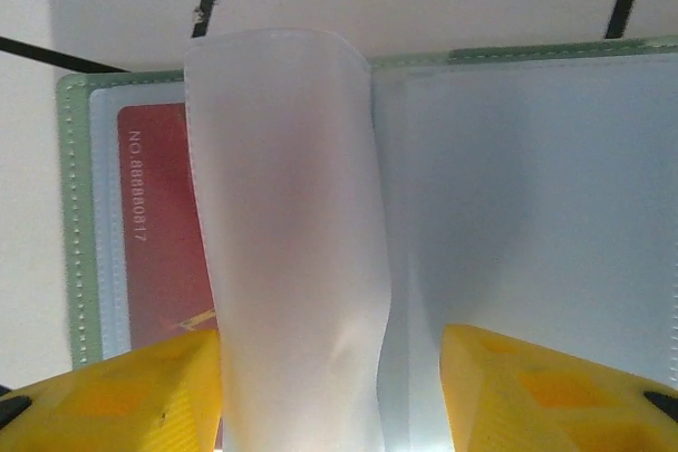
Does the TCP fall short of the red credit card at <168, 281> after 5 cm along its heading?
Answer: No
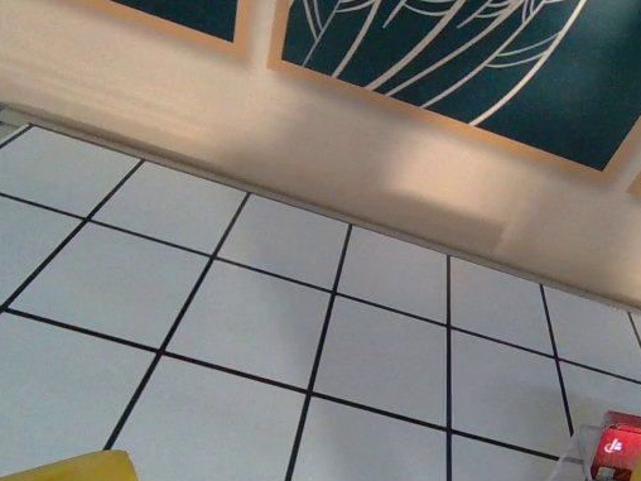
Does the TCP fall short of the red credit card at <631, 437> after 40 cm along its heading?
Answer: No
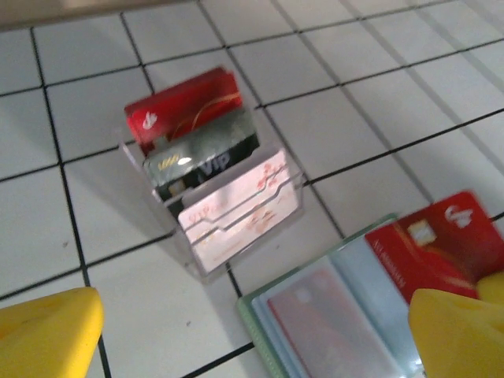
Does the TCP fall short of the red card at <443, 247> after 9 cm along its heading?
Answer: No
